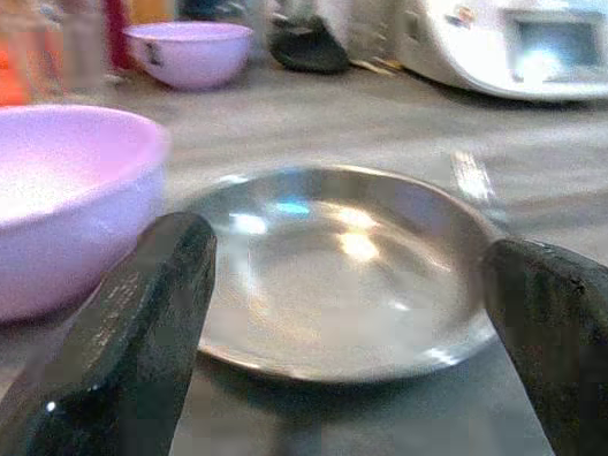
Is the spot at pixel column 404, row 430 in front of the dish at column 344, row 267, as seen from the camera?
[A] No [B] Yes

B

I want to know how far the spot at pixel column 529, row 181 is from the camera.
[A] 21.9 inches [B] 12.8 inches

B

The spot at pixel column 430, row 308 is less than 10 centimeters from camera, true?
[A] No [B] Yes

A

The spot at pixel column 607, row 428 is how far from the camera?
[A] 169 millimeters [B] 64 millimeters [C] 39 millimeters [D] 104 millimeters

B

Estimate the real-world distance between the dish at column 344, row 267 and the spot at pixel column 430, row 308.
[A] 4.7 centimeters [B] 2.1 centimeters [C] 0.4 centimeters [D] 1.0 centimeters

A

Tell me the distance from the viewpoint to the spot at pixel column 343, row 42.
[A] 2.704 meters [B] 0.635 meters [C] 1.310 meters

B

